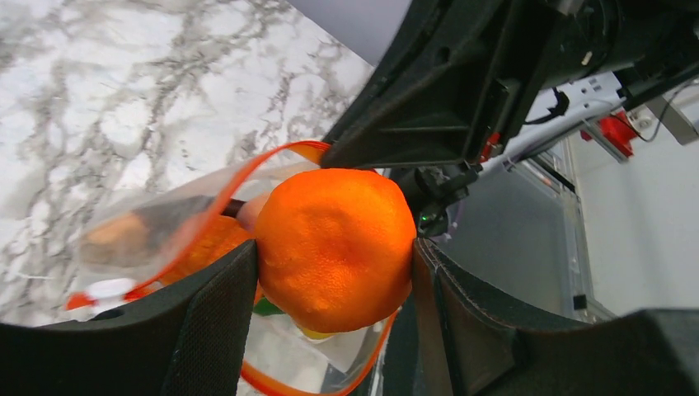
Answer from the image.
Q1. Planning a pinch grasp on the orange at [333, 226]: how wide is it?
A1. Around 5.9 cm, I'd say.

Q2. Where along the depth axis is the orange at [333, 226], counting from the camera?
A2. Roughly 13.4 cm.

